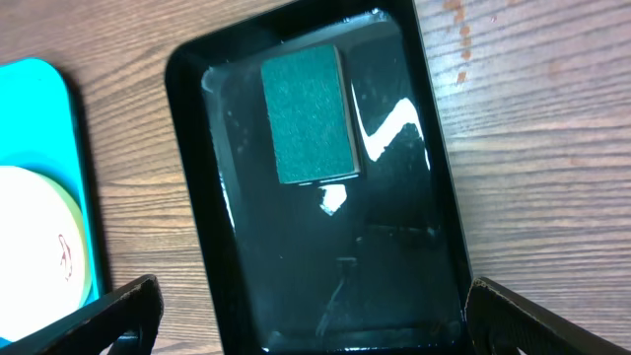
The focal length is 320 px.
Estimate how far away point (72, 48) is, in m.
0.321
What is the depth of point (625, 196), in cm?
20.4
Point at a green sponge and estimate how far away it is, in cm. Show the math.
Pixel: (303, 83)
Endpoints: (297, 53), (319, 180)
Size in the image = √((319 - 297)² + (180 - 53)²) = 129 px
Actual size ≈ 9.1 cm
Distance = focal length · actual size / size in the image = 320 · 9.1 / 129 = 22.6 cm
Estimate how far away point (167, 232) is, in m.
0.304
